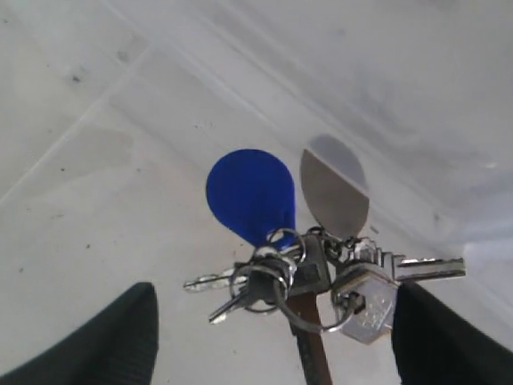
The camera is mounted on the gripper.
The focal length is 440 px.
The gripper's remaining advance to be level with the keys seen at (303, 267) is 4 cm.
